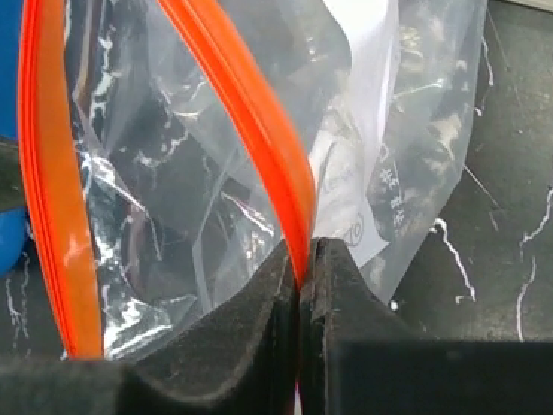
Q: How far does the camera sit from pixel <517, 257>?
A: 0.316 meters.
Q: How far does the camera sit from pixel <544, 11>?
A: 0.304 meters.
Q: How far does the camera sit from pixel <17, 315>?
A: 0.466 meters.
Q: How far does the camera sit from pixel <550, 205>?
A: 0.307 meters.
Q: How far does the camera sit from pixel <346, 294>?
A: 0.107 meters.
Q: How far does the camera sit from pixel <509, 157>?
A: 0.315 meters.
